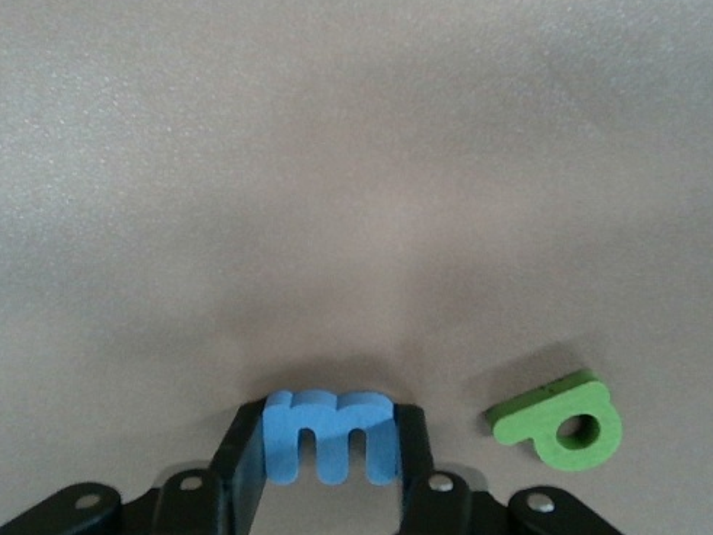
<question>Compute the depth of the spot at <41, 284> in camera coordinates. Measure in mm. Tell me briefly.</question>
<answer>149 millimetres.</answer>
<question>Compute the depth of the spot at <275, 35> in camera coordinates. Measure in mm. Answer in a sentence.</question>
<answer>It's about 134 millimetres away.</answer>
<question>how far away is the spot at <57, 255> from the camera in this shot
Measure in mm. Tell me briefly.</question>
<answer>Roughly 147 millimetres.</answer>
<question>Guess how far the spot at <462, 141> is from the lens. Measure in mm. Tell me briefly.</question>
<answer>Looks like 139 millimetres.</answer>
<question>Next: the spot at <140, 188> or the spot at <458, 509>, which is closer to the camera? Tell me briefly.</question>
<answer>The spot at <458, 509>.</answer>
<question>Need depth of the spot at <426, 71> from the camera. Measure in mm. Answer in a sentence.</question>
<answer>I'd estimate 135 millimetres.</answer>
